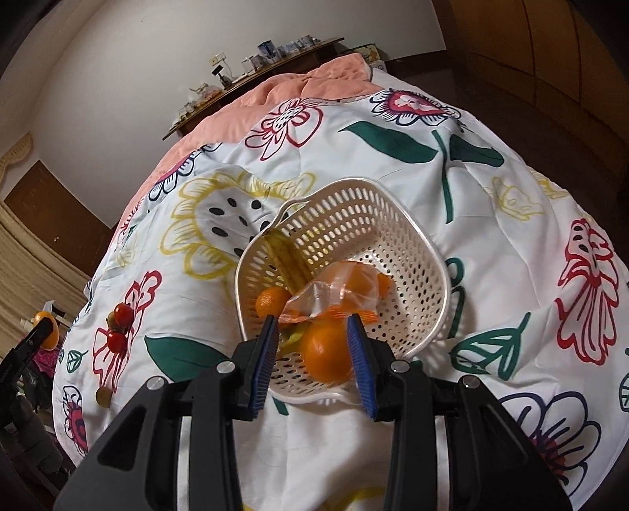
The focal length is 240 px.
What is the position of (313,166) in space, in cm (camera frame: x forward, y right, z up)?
(33.5, 0.1, 13.5)

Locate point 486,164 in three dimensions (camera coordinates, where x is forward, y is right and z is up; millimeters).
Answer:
(241, 229, 125)

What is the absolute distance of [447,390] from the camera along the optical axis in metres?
0.065

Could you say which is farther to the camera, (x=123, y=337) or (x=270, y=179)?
(x=270, y=179)

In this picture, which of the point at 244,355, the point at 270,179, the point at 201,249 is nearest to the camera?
the point at 244,355

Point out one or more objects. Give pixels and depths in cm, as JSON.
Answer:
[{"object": "white basket", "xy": [417, 251], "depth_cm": 17.1}, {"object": "banana", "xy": [281, 251], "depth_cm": 22.6}, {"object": "plastic bag", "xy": [334, 294], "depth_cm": 18.4}]

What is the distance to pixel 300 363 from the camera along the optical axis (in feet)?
0.660

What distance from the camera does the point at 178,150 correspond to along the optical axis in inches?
35.68

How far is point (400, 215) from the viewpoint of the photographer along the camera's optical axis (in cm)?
17.1

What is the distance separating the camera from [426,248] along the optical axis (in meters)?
0.150

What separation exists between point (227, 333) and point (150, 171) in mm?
3420

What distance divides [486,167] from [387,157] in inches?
5.33

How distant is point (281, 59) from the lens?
67.16 inches

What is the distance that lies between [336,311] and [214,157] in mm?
412

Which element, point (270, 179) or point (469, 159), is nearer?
point (469, 159)

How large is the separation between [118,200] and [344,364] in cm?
402.3

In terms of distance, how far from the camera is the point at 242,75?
1918 millimetres

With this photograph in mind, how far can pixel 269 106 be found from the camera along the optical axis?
0.578m
